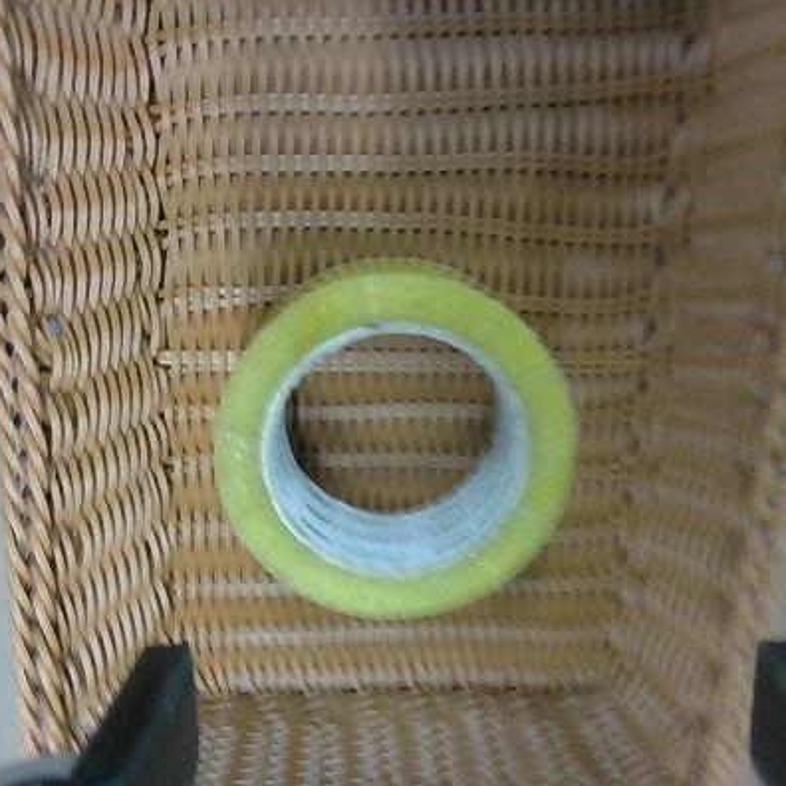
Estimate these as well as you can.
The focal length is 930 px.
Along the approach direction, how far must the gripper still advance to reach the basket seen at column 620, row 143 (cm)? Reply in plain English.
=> About 17.2 centimeters, forward only.
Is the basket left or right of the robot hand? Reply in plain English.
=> Right, that's it.
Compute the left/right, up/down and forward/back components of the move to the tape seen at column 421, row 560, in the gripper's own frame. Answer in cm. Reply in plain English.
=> It's 0.9 centimeters to the left, 3.0 centimeters down and 13.7 centimeters forward.
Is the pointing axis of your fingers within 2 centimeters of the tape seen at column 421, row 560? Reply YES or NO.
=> NO
